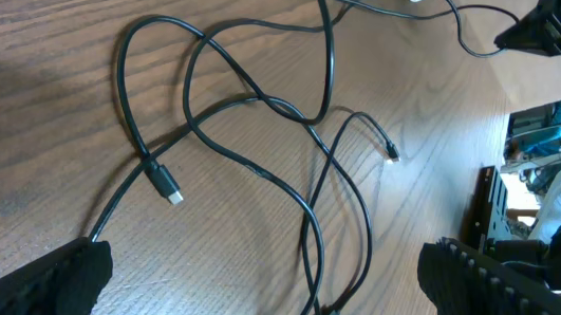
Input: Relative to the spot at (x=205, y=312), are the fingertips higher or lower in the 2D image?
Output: Higher
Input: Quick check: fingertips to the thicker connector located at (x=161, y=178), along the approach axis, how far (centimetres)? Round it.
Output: 12 cm
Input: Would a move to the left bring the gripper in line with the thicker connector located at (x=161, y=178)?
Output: Yep
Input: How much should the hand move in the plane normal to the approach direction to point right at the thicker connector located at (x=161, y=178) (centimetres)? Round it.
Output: 7 cm left, 5 cm down
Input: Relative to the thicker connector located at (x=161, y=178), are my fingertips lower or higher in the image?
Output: Lower
